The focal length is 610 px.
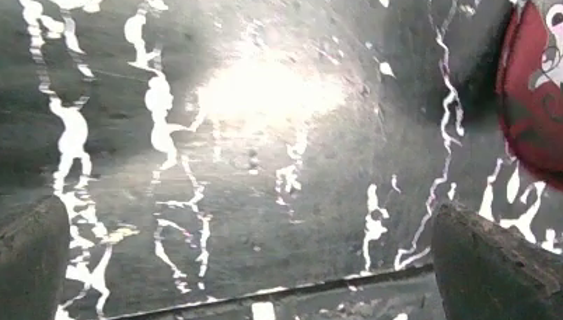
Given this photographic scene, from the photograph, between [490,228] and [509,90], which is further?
[509,90]

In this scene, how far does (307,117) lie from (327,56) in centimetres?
2.6

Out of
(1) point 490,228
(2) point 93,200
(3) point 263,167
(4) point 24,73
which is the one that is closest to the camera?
(1) point 490,228

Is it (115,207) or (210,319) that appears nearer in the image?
(115,207)

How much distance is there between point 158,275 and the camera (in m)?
0.25

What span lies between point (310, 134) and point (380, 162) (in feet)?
0.13

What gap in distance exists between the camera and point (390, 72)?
0.26m

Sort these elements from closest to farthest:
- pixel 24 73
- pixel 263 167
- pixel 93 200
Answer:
pixel 24 73 → pixel 93 200 → pixel 263 167

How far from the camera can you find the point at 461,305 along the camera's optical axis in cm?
13.1

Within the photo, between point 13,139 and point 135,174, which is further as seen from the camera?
point 135,174

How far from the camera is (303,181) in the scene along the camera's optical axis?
26.1cm

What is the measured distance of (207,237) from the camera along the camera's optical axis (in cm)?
25.1

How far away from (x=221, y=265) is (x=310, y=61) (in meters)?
0.09

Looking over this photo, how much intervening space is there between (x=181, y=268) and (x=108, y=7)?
109 mm

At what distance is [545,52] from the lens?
0.27 meters

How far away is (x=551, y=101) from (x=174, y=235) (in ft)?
0.58

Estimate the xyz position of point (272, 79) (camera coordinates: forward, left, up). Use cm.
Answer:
(24.1, 0.4, 3.2)

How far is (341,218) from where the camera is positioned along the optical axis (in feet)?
0.90

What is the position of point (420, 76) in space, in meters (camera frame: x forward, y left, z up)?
(0.267, -0.061, 0.037)

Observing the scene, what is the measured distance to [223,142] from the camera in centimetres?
24.1

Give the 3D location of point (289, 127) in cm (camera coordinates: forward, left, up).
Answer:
(25.0, -0.3, 1.4)

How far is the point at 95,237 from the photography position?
0.23m
